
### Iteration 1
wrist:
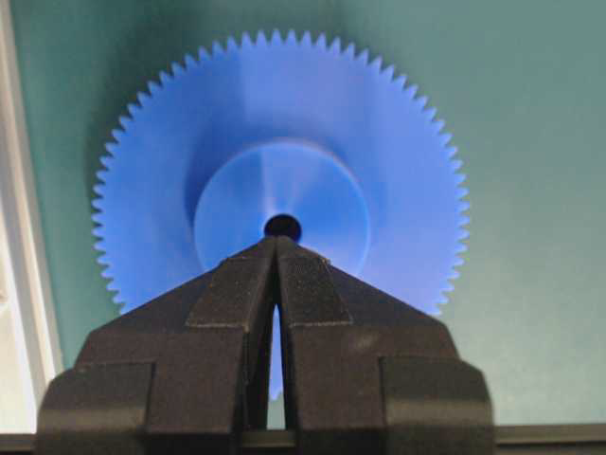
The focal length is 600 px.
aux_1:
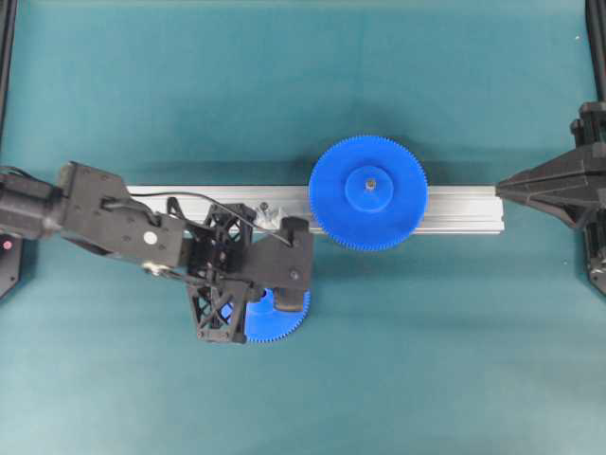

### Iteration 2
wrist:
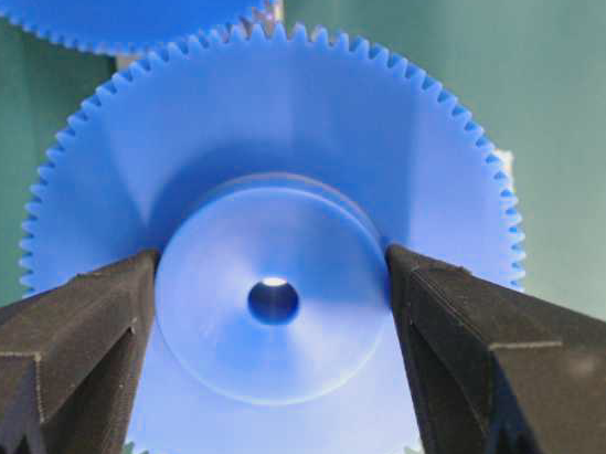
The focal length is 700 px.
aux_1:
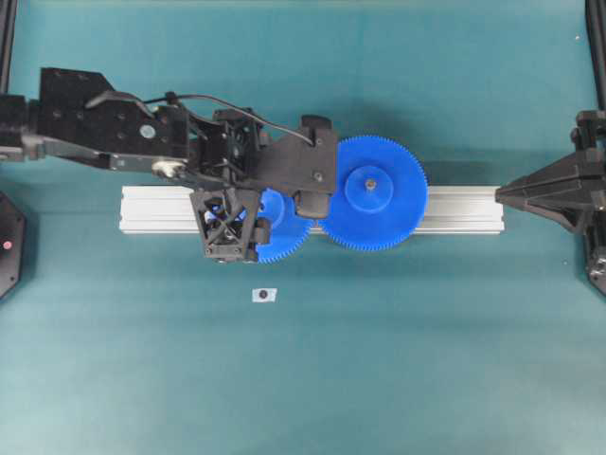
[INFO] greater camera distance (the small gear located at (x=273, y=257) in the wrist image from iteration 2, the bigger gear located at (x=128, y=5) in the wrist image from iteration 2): bigger gear
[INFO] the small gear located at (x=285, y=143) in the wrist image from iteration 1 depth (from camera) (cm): 19.1
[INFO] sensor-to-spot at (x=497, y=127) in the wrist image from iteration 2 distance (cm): 28.8
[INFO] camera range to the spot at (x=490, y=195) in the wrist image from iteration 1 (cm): 21.8
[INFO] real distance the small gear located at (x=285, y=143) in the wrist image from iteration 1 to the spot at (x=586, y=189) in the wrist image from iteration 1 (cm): 11.3
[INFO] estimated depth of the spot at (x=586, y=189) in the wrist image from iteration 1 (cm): 21.8
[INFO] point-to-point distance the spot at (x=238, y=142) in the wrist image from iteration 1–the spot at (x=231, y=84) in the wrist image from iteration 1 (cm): 1.8
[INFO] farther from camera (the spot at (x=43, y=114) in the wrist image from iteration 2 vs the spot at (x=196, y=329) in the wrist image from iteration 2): spot at (x=43, y=114) in the wrist image from iteration 2
